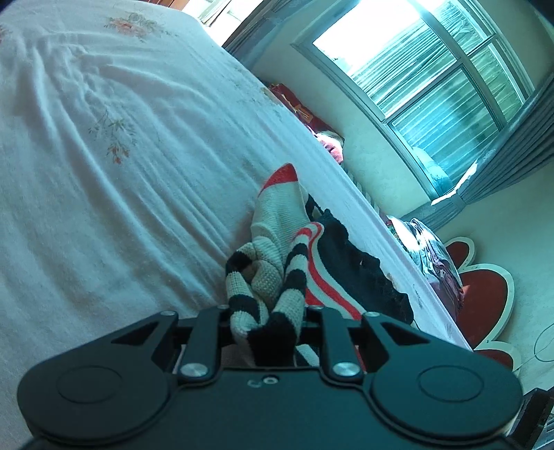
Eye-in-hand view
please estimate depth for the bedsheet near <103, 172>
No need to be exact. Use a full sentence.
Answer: Judging by eye, the bedsheet near <103, 172> is 6 inches from the camera.
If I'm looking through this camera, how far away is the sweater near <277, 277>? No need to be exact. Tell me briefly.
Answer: The sweater near <277, 277> sits 6 inches from the camera.
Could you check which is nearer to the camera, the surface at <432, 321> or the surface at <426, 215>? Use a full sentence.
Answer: Comparing the surface at <432, 321> with the surface at <426, 215>, the nearer to the camera is the surface at <432, 321>.
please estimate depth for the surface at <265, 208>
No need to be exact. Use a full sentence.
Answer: The distance between the lens and the surface at <265, 208> is 8 inches.
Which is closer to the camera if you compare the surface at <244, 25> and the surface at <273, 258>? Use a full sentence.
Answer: Between the surface at <244, 25> and the surface at <273, 258>, the one that comes first in depth is the surface at <273, 258>.
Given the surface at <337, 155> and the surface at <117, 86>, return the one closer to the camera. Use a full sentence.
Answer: In this photo, of the surface at <337, 155> and the surface at <117, 86>, the one closer to the camera is the surface at <117, 86>.
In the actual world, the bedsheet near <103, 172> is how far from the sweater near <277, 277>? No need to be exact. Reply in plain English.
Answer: Straight-line distance, the bedsheet near <103, 172> to the sweater near <277, 277>: 5 inches.
